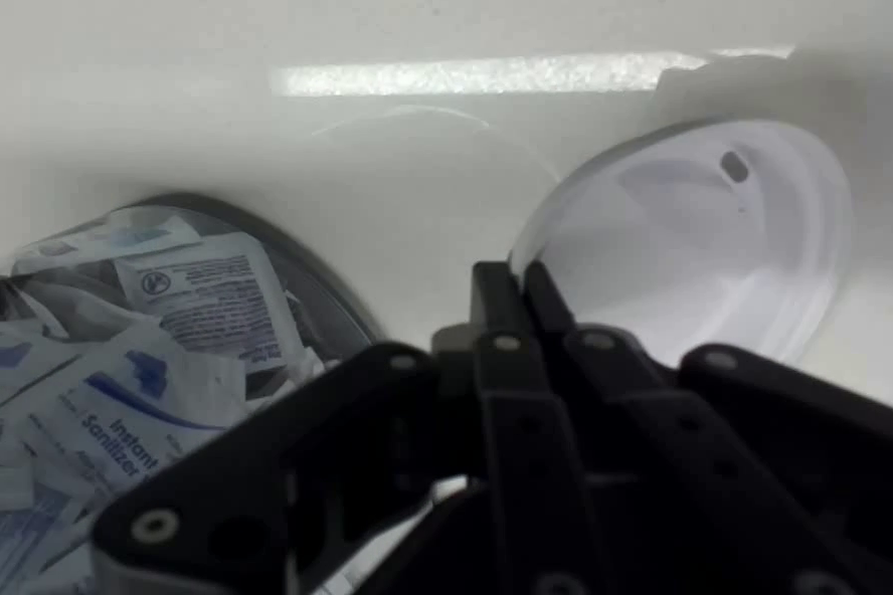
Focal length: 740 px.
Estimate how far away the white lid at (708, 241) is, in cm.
18.1
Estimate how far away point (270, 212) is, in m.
0.282
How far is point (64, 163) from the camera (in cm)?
33.7
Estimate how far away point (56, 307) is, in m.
0.227
